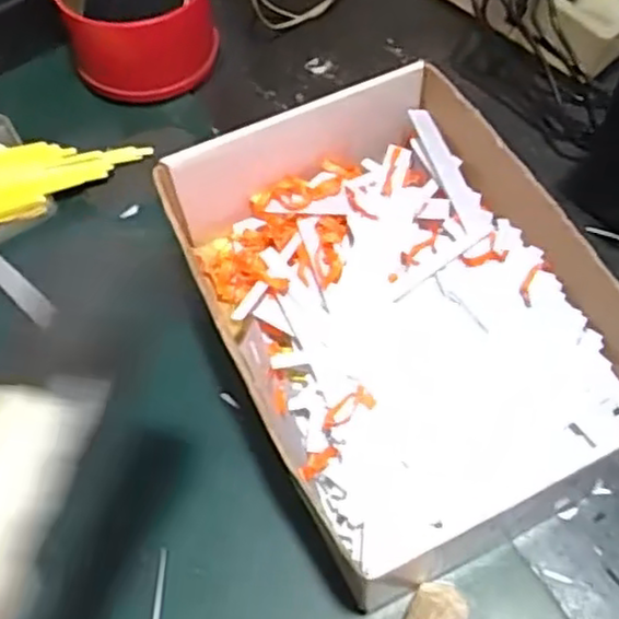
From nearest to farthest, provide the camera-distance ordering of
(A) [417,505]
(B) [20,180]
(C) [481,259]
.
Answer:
(A) [417,505]
(C) [481,259]
(B) [20,180]

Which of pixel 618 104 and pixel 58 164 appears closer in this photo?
pixel 618 104

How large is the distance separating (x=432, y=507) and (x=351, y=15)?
1.278 ft

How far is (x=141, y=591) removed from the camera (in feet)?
1.264

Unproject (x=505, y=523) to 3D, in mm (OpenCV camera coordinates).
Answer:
(98, 106, 386)

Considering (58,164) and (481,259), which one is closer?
(481,259)

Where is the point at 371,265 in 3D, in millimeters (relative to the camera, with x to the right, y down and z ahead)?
(34, -25, 425)

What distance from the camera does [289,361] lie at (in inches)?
15.97

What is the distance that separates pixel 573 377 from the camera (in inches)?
14.91

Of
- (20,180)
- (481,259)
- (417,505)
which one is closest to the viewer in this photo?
(417,505)

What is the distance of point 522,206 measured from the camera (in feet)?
1.343

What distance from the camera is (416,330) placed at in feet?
1.318

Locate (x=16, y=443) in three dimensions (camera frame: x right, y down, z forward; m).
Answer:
(-0.082, 0.037, 0.218)

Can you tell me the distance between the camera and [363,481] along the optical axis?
375 millimetres

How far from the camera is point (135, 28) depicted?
0.495 meters

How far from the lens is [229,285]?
17.68 inches

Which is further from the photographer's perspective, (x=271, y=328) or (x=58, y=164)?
(x=58, y=164)

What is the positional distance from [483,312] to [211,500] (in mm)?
172

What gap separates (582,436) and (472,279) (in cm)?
9.7

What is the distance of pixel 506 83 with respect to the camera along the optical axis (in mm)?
534

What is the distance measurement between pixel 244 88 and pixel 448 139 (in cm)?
17.8

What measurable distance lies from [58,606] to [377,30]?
439 millimetres

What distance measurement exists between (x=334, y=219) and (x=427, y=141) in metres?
0.076
